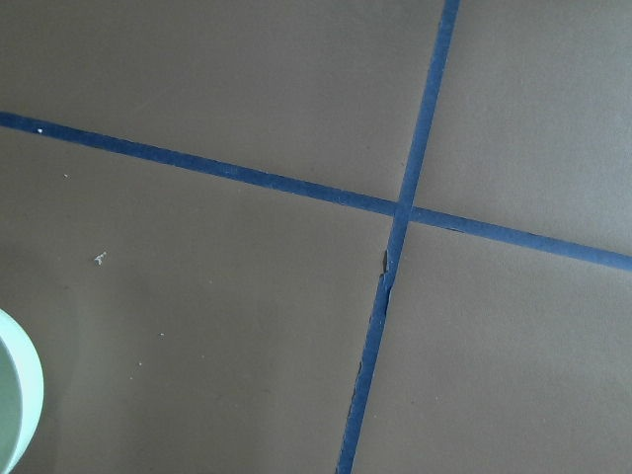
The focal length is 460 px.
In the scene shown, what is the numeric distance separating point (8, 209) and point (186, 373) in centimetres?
16.4

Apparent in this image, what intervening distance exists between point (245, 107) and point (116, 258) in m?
0.135

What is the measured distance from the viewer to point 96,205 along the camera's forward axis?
0.310 metres

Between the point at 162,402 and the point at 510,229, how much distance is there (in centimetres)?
26.3

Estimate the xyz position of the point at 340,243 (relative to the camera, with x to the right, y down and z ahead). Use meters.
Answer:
(0.016, 0.005, 0.311)

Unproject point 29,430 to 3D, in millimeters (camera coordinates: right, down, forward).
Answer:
(-167, 113, 263)

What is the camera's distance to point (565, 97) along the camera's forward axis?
31.3 centimetres

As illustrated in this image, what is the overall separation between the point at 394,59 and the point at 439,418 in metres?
0.246

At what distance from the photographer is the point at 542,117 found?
0.313m

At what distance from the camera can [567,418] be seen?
1.019 ft

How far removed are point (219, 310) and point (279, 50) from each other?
0.182 meters

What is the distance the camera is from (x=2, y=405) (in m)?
0.300

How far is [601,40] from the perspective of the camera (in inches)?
12.37

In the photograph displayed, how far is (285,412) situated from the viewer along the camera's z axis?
1.013ft

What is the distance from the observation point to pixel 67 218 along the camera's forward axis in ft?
1.015

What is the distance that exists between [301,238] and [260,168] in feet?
0.182

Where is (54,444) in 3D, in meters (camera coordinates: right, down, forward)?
(-0.177, 0.142, 0.307)

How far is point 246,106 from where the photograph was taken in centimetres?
31.1
